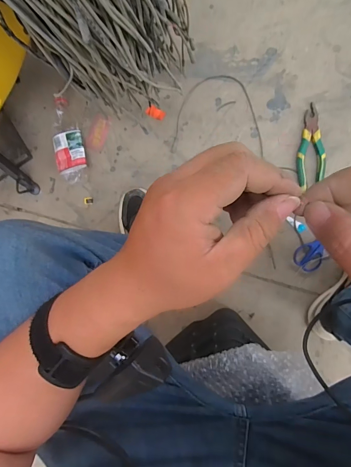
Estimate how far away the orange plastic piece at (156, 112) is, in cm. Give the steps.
Endpoints: (146, 108), (164, 118)
Actual size ≈ 4.7 cm
Size in pixels = √((164 − 146)² + (118 − 108)²) = 21 px
Focal length ≈ 320 px
Depth = focal length × actual size / size in pixels = 320 × 4.7 / 21 = 71.6 cm
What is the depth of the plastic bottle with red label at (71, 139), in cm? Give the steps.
Endpoints: (59, 96), (75, 182)
Actual size ≈ 21.6 cm
Size in pixels = √((75 − 59)² + (182 − 96)²) = 87 px
Depth = focal length × actual size / size in pixels = 320 × 21.6 / 87 = 79.4 cm
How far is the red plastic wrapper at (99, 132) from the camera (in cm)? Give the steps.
Endpoints: (105, 116), (92, 149)
Actual size ≈ 8.9 cm
Size in pixels = √((105 − 92)² + (149 − 116)²) = 35 px
Depth = focal length × actual size / size in pixels = 320 × 8.9 / 35 = 81.4 cm
